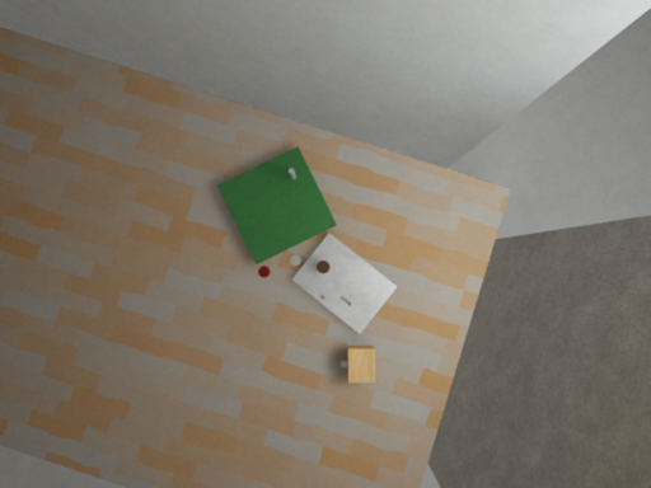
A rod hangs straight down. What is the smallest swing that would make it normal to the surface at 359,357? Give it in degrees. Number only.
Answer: 0
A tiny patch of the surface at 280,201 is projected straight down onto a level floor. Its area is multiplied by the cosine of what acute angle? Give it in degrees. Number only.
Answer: 0
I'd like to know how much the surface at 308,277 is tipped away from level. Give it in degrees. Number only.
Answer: 0
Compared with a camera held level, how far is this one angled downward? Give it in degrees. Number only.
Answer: 87
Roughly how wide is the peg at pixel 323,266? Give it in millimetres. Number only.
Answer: 27
